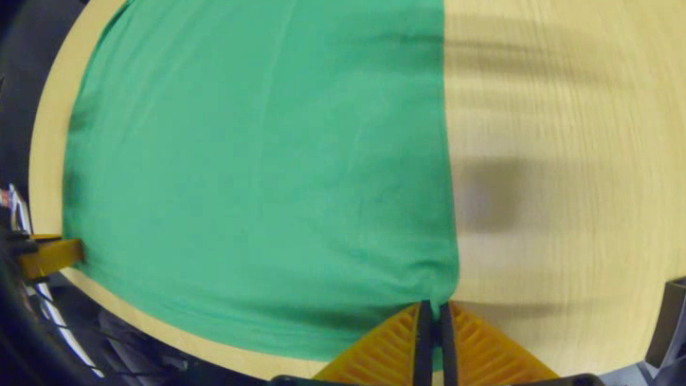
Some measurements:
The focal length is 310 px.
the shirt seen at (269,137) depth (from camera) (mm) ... 159
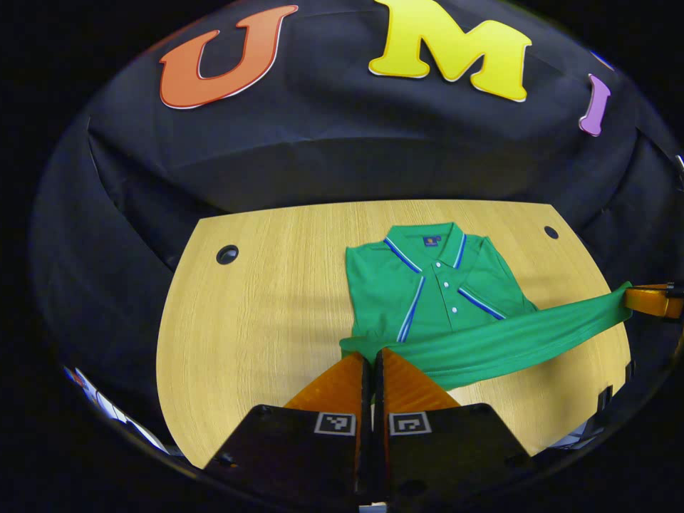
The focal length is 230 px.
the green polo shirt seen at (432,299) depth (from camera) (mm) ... 345
